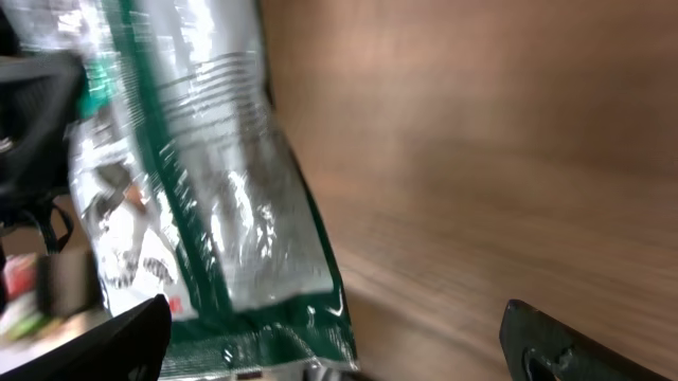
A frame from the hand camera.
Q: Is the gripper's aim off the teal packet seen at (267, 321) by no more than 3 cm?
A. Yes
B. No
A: B.
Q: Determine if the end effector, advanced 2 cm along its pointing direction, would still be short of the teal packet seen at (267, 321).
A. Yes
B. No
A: A.
